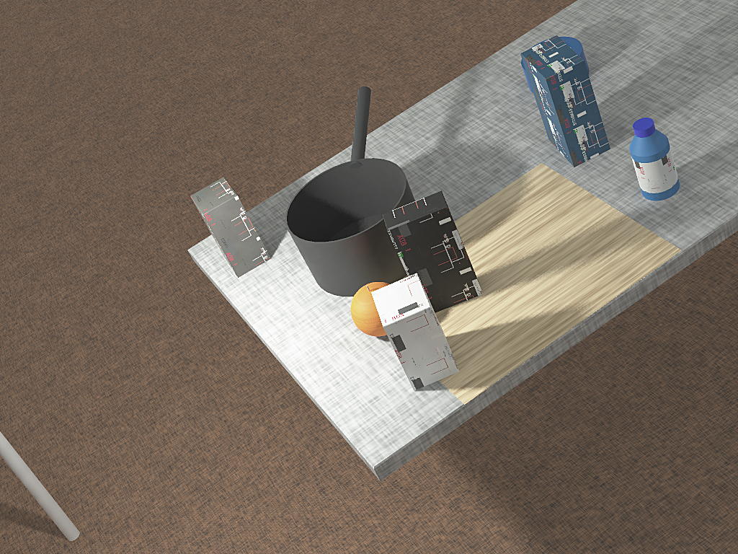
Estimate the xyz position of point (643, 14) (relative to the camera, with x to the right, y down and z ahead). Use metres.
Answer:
(0.488, -0.467, 2.322)

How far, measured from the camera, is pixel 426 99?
2.366m

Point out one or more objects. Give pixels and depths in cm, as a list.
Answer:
- bottle (653, 161): 188.7 cm

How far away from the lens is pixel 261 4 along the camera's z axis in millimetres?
4317

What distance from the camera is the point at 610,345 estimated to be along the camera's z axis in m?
2.605

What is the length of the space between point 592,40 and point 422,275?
684mm

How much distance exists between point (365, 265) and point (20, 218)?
211.7cm

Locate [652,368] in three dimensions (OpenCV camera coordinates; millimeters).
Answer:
(546, 176, 2520)

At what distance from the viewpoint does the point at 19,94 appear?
4.467m

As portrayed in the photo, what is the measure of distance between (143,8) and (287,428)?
2355mm

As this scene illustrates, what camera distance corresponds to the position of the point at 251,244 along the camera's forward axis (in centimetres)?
214.2

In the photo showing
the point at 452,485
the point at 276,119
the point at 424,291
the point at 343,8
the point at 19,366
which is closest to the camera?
the point at 424,291

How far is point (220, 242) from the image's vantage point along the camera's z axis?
2117 millimetres

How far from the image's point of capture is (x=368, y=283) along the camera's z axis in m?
1.995

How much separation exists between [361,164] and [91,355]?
1350 millimetres

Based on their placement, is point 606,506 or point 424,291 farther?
point 606,506

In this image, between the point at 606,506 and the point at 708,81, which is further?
the point at 606,506

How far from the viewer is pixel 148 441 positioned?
9.462ft
